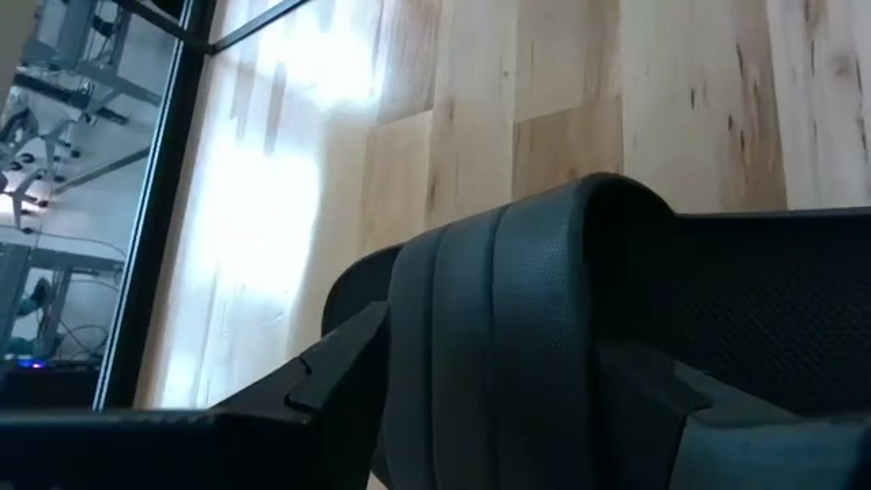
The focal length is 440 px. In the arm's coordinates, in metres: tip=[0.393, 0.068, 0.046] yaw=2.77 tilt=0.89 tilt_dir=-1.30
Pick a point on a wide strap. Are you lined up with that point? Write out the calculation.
Wide strap: pixel (545, 313)
Spot straight below the gripper: (479, 325)
Offset right in the picture ≈ 0.022 m
Offset up in the picture ≈ 0.000 m
Picture right, in the arm's axes = (cos(yaw), sin(yaw)) = (cos(2.77), sin(2.77)) = (-0.932, 0.363)
Picture up, in the arm's axes = (-sin(yaw), cos(yaw)) = (-0.363, -0.932)
Move = offset right × picture right + offset up × picture up = 0.022 × (-0.932, 0.363) + 0.000 × (-0.363, -0.932) = (-0.021, 0.008) m
Goal = tip + move = (0.393, 0.068) + (-0.021, 0.008) = (0.372, 0.076) m
Length of the move = √((-0.021)² + 0.008²) = 0.022 m
Lined up (within 0.02 m)? 0.022 ≥ 0.02, so no
